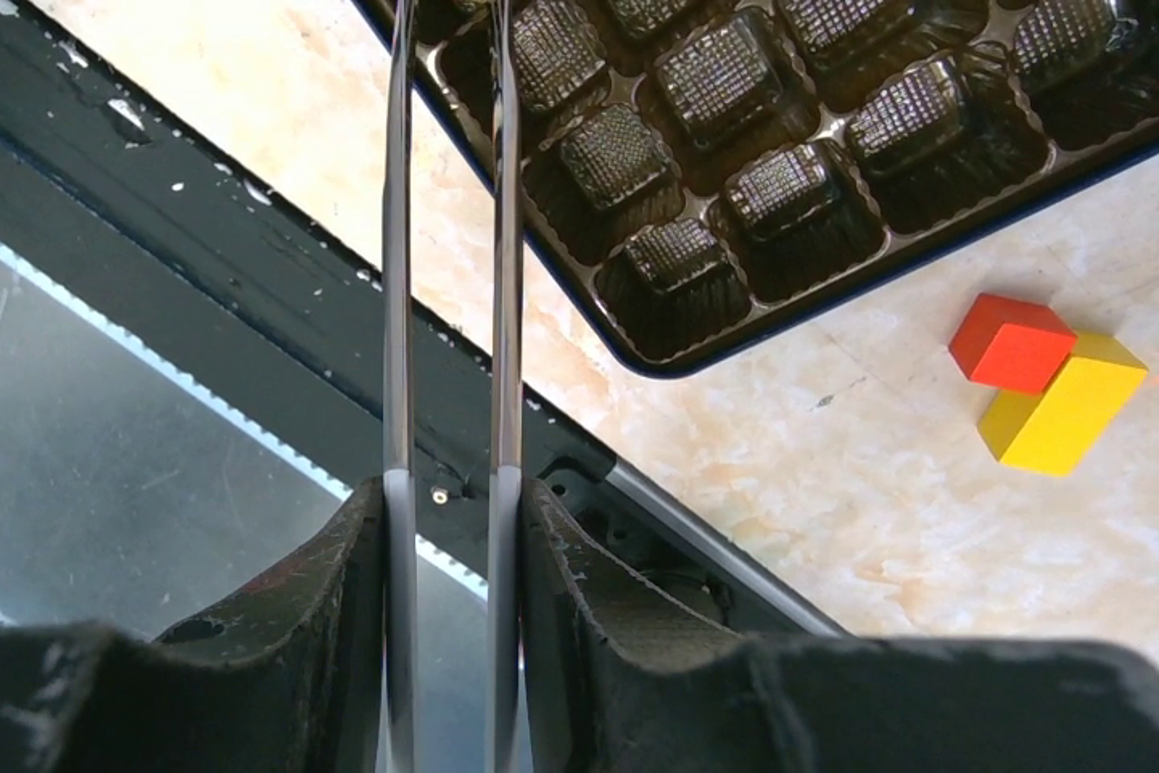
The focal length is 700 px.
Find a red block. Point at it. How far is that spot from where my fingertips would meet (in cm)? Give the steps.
Where the fingertips would meet: pixel (458, 487), depth ≈ 14.9 cm
Red block: pixel (1014, 338), depth ≈ 24.3 cm
Forward = object depth − fingertip depth = 24.3 − 14.9 = 9.4 cm
Right of the fingertips ≈ 19.4 cm
Down from the fingertips ≈ -3.9 cm
Distance = √(forward² + right² + down²) = √(9.4² + 19.4² + (-3.9)²) = 21.9 cm
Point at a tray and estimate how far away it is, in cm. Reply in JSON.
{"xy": [781, 144], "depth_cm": 20.9}
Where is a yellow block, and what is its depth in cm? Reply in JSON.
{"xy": [1042, 427], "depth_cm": 25.7}
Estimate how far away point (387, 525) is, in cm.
11.6
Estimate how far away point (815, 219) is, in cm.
25.1
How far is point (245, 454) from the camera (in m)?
0.395
